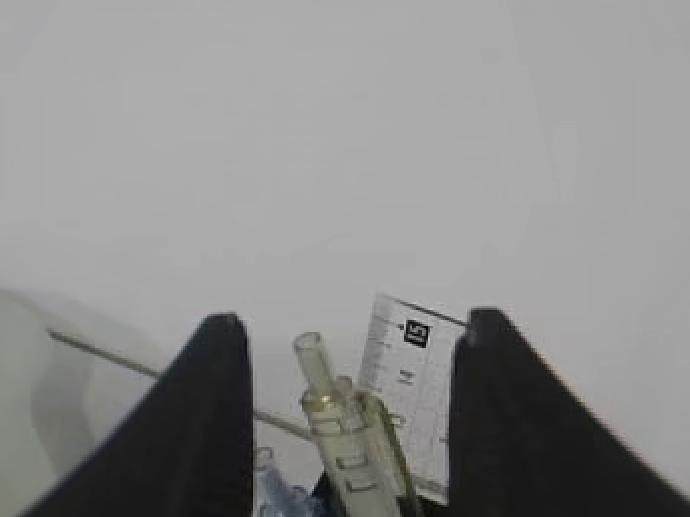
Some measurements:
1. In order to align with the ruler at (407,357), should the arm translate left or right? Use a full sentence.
To bring the tool in line with the ruler at (407,357), nudge it right.
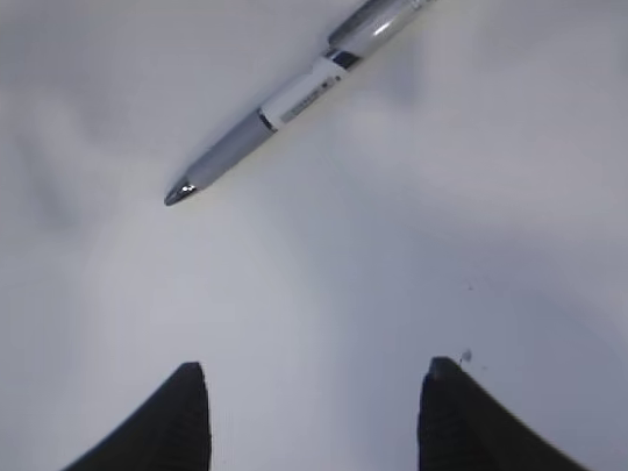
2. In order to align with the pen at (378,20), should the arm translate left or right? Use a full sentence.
To bring the tool in line with the pen at (378,20), nudge it right.
